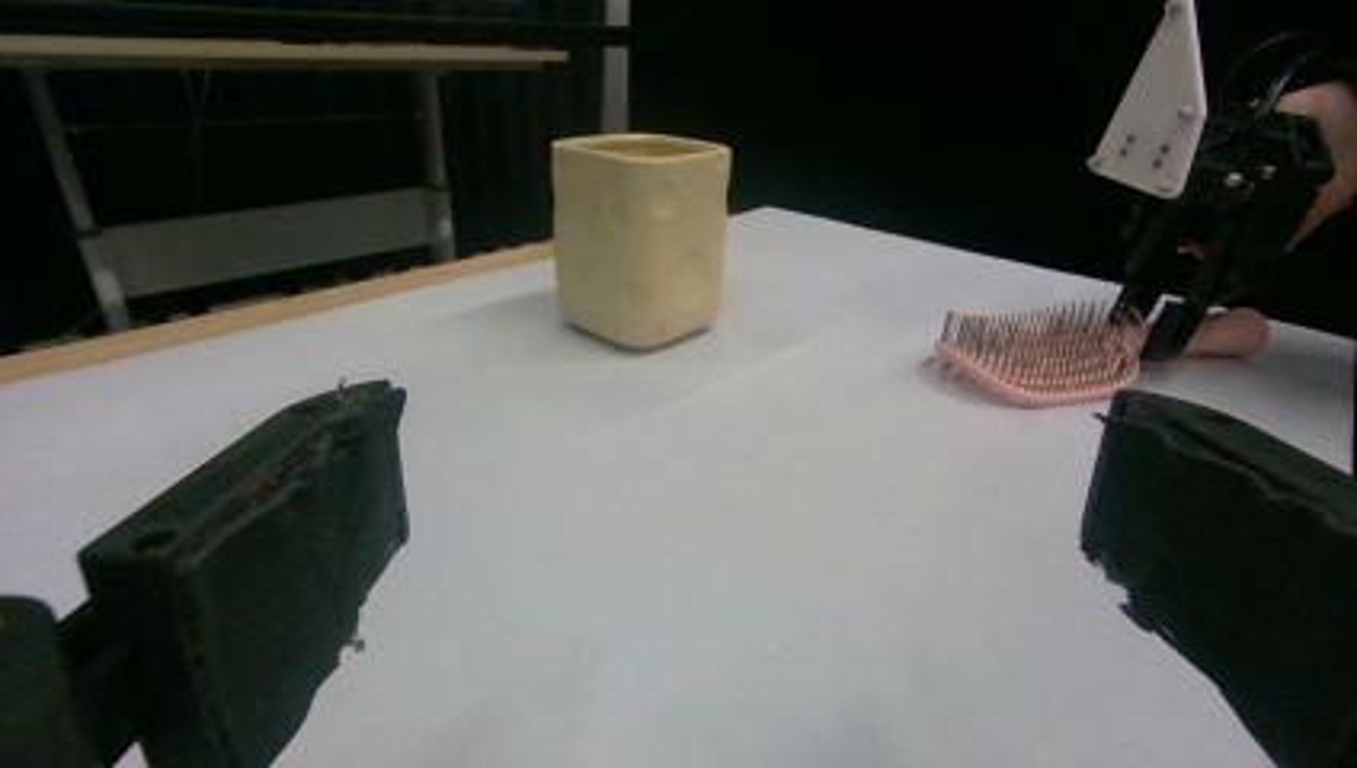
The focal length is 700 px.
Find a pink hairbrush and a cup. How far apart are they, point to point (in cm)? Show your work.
Pink hairbrush: at (1054, 356), depth ~ 39.2 cm
Cup: at (638, 184), depth ~ 35.5 cm
Offset in the image plane ~ 24.9 cm
Depth offset = 39.2 - 35.5 = 3.7 cm
Total distance = sqrt(offset in the image plane**2 + depth offset**2) = sqrt(24.9**2 + 3.7**2) = 25.2 cm
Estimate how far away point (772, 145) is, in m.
1.424
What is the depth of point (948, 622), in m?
0.228
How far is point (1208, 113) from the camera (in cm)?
34.0
